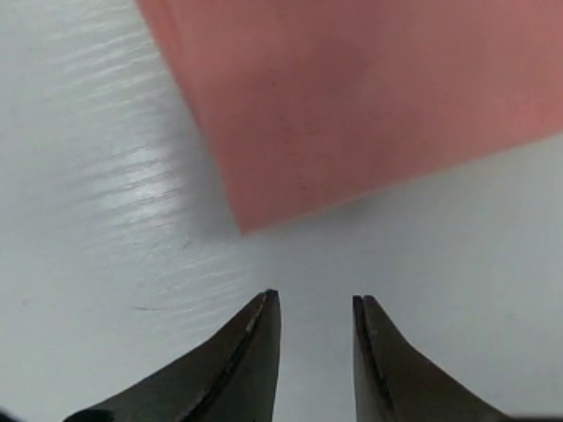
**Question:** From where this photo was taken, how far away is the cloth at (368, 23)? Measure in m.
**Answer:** 0.158 m

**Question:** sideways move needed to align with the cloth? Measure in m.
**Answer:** Right by 0.013 m

